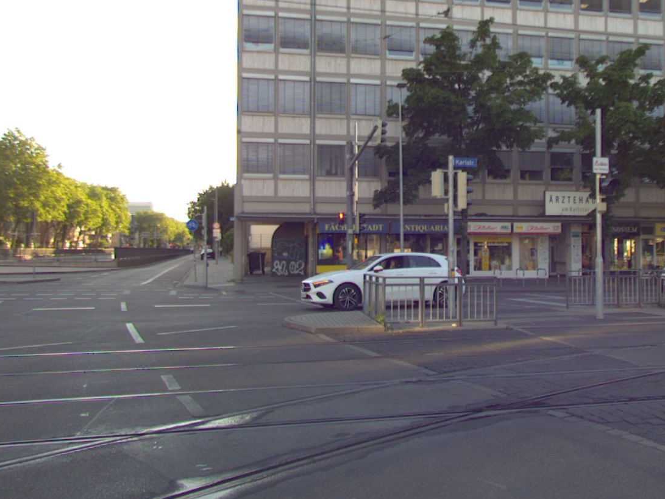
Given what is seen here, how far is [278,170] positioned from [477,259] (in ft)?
36.9

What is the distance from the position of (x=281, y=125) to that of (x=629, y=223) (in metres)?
18.4

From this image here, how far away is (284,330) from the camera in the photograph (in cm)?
1139

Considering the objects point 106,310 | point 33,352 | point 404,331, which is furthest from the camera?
point 106,310

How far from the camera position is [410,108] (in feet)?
89.4

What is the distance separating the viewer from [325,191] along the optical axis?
100.0 feet

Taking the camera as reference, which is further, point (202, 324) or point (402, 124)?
point (402, 124)

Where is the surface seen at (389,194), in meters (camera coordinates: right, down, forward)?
(2.71, -2.47, 28.15)

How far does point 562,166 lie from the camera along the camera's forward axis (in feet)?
104

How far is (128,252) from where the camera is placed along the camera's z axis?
5438cm

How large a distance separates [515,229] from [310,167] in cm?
1119

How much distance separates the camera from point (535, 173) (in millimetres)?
32797

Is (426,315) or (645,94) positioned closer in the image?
(426,315)

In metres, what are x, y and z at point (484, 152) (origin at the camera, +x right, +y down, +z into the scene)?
(6.86, -4.25, 26.76)

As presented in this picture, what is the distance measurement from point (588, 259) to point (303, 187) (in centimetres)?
1605

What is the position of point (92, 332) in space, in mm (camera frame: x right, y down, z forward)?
(-4304, 1454, 11490)

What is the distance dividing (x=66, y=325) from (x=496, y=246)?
2340cm

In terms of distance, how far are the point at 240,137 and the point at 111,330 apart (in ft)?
63.7

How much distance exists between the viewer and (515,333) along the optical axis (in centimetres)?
1086

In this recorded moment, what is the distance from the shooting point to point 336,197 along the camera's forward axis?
30517 millimetres

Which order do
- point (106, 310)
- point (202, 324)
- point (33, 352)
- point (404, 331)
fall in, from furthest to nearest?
point (106, 310)
point (202, 324)
point (404, 331)
point (33, 352)

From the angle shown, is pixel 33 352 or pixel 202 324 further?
pixel 202 324

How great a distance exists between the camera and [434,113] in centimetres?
2608
